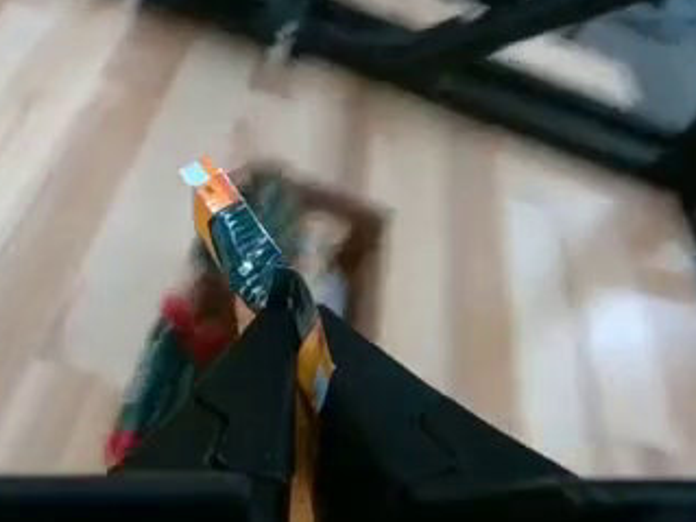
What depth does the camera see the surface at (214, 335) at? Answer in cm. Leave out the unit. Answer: 24.4
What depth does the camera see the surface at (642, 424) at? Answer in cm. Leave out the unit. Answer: 39.6
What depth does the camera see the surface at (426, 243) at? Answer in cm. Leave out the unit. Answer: 42.4
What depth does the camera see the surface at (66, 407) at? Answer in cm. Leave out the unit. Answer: 26.8
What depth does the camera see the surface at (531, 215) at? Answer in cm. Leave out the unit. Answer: 48.6
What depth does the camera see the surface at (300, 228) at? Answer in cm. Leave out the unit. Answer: 29.2
